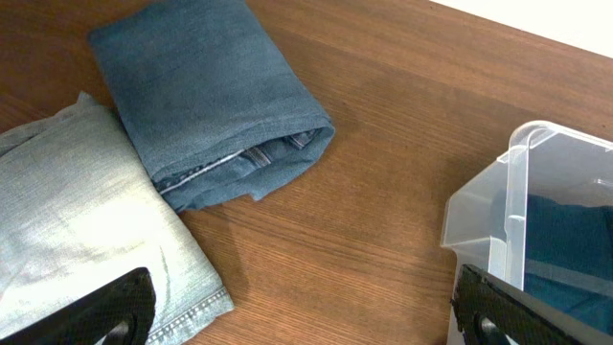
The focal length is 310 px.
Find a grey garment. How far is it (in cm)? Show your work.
Position in the image: (231, 129)
Opposite edges: (130, 138), (284, 60)
Size in the image = √((284 − 130)² + (138 − 60)²) = 173 px
True size ≈ 18.1 cm
Depth = focal length × true size / size in the image = 310 × 18.1 / 173 = 32.4 cm
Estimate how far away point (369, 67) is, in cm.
42.2
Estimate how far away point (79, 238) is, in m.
0.271
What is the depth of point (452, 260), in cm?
33.8
